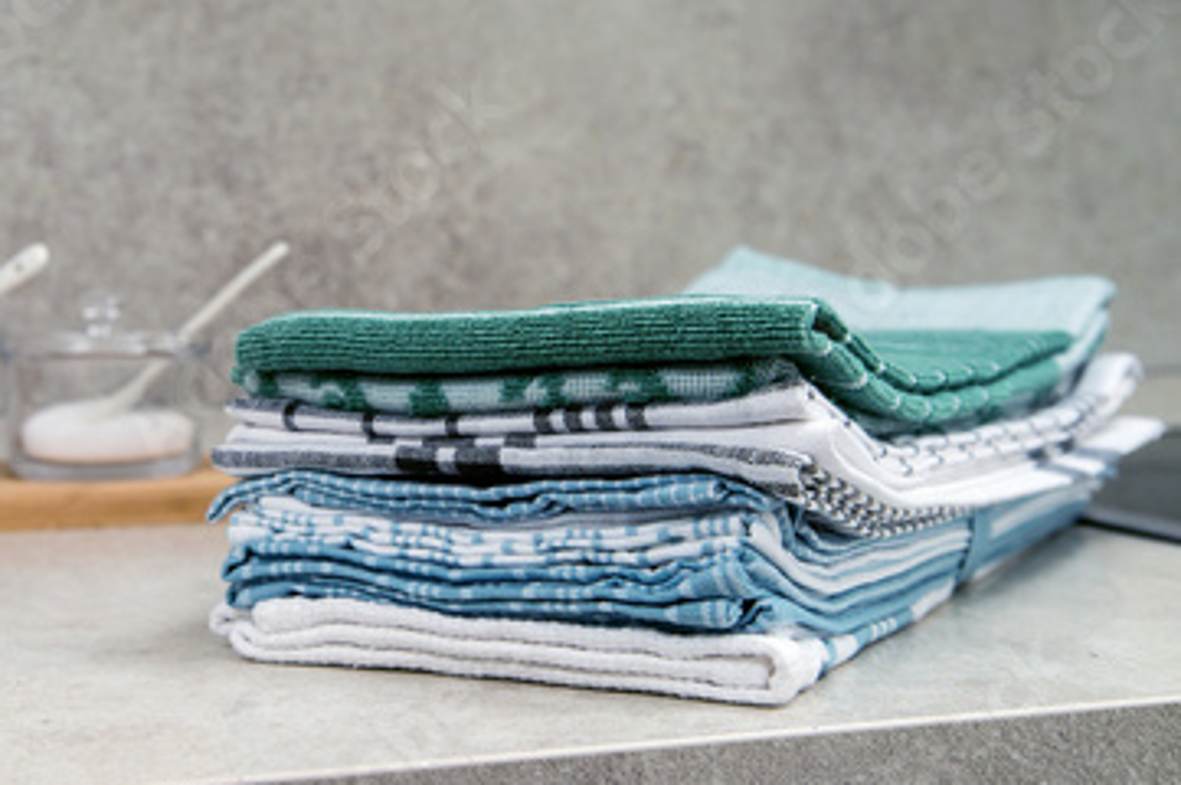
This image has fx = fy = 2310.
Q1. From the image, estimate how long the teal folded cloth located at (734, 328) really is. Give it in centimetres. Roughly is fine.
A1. 27 cm

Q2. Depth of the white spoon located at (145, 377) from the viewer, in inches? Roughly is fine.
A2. 40 in

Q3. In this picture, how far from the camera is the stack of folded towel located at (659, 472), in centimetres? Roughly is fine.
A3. 68 cm

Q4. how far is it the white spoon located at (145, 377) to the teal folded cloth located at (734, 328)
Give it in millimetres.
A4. 418 mm

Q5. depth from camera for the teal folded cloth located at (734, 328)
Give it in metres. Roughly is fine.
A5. 0.66 m

